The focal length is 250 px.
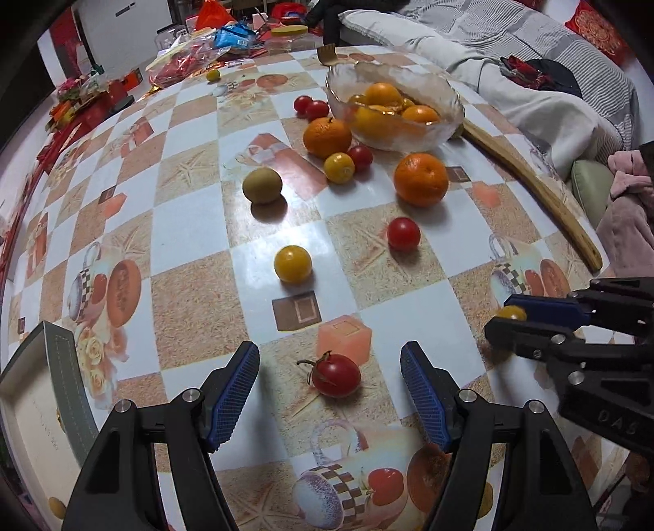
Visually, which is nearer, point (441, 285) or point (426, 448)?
point (426, 448)

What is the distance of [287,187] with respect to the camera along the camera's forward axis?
17.3 centimetres

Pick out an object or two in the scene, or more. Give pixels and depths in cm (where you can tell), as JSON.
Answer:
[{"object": "glass bowl", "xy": [444, 129]}, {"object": "red stemmed tomato", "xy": [336, 375], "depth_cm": 11.0}, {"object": "open grey box", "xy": [37, 409]}, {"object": "yellow tomato", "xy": [292, 264], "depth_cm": 13.3}, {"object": "kiwi", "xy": [262, 186], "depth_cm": 15.0}]

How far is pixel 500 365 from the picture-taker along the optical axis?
0.418ft

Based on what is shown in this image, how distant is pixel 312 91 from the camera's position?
23.4 centimetres

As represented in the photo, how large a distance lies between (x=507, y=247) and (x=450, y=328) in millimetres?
90

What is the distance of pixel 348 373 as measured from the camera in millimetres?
112

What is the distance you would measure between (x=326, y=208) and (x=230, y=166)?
0.308 ft

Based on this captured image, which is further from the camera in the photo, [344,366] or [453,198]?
[453,198]

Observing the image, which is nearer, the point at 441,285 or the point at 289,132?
the point at 441,285

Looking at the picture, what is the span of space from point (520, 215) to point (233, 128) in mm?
285

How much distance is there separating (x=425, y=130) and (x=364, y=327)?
0.14 meters

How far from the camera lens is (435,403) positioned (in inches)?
2.88

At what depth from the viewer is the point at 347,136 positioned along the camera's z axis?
168 millimetres

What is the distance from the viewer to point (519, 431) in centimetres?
5.5

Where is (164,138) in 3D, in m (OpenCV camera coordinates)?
(-0.184, -0.157, 0.205)

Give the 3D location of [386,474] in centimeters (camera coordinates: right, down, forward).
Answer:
(3.1, 10.7, 10.5)

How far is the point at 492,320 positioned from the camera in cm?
11.7
